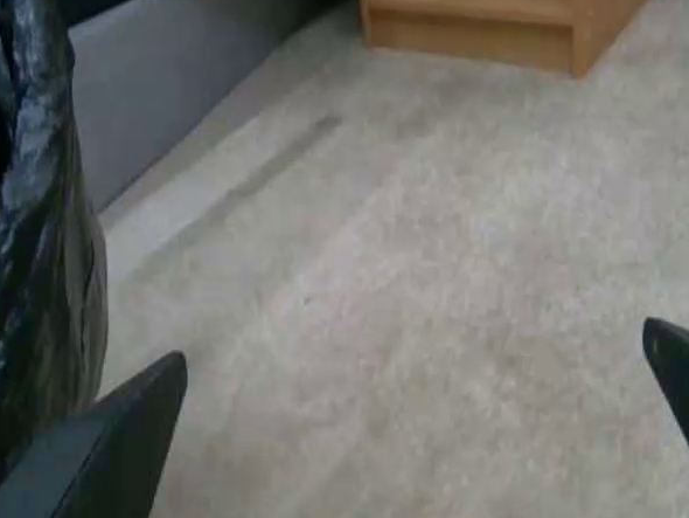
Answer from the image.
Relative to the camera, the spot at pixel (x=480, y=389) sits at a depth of 469 mm.
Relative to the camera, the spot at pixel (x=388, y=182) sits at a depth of 719 mm.
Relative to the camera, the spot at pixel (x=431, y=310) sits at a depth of 546 mm.
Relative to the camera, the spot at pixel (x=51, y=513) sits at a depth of 82 mm.
